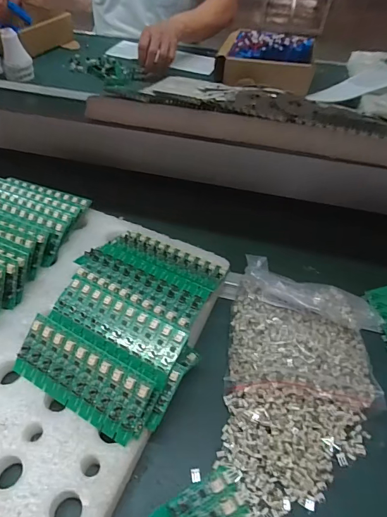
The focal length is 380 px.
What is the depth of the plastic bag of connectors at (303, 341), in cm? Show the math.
Endpoints: (230, 329), (382, 329)
Physical size ~ 16.5 cm
Size in the image = 382 - 230 = 152 px
Distance from the camera = focal length * physical size / size in the image = 380 * 16.5 / 152 = 41.2 cm
